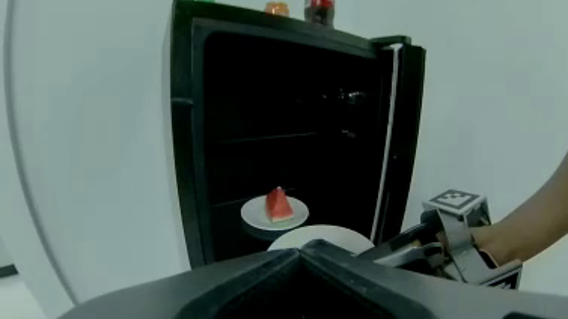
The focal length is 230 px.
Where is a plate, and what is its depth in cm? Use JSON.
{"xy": [347, 240], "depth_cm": 30.6}
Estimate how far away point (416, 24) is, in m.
0.652
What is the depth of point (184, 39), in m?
0.206
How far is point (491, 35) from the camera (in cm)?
51.8
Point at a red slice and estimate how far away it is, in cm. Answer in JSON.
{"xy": [277, 206], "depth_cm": 45.5}
